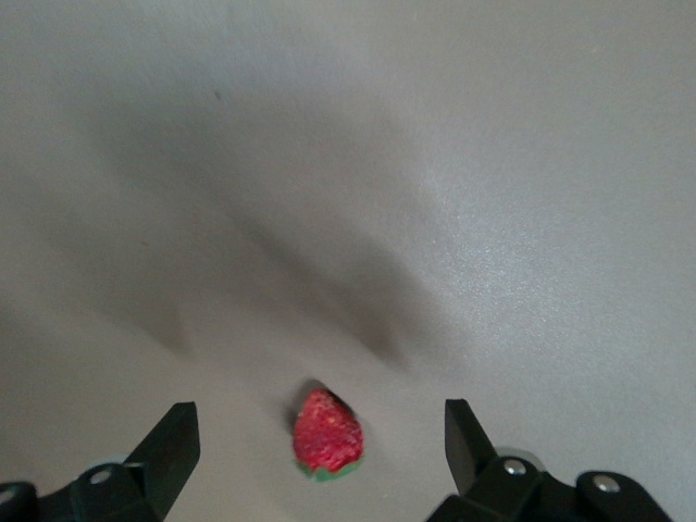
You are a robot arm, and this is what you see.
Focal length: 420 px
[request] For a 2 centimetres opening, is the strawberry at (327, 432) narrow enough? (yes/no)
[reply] no
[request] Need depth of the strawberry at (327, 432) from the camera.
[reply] approximately 17.8 centimetres
